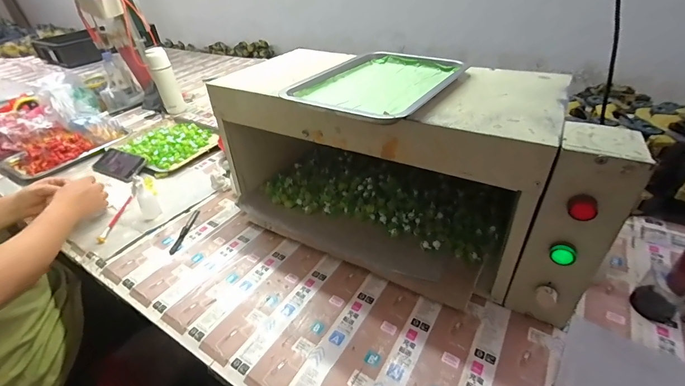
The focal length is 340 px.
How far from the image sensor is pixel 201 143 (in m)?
1.010

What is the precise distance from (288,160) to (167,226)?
30.9 centimetres

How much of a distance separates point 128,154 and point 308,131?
65.8 centimetres

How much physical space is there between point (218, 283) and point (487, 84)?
57.1cm

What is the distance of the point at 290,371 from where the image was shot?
0.466m

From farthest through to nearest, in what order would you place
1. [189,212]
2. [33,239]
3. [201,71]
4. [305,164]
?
[201,71], [305,164], [189,212], [33,239]

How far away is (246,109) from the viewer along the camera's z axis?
606 mm

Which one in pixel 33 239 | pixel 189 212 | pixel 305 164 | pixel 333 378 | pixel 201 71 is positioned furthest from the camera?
pixel 201 71

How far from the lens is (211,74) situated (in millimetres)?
1591

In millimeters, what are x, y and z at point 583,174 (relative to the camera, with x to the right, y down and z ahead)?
(269, -20, 377)

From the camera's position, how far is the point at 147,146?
0.975 m

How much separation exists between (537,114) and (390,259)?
1.063 ft

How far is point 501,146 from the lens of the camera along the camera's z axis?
1.334 ft

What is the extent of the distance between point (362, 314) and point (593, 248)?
0.327m

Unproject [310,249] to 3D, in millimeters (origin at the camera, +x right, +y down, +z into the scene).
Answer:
(-62, 109, 651)

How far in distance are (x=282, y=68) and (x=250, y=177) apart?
0.258 metres

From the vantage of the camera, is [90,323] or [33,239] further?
[90,323]

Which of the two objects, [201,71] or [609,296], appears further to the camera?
[201,71]

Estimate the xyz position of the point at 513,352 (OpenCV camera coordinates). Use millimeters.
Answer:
(240, 225, 474)

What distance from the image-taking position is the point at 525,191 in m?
0.420

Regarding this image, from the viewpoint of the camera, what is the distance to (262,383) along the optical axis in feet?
1.490

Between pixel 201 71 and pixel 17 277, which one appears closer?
pixel 17 277

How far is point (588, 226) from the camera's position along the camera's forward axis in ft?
1.342
